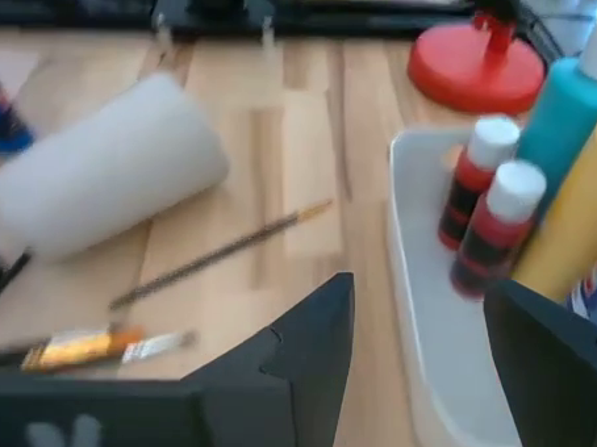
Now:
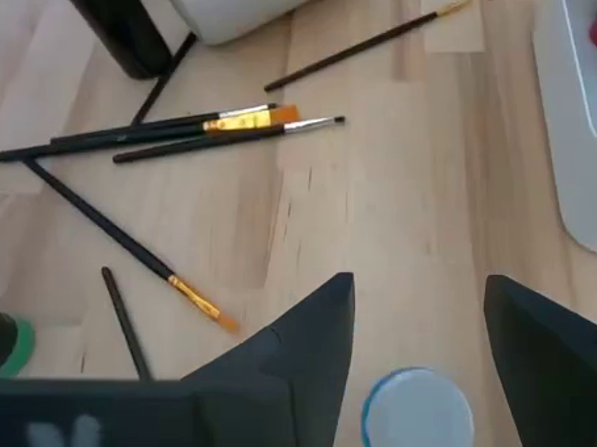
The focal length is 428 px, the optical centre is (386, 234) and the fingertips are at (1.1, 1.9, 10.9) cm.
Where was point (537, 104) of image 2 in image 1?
[391, 311]
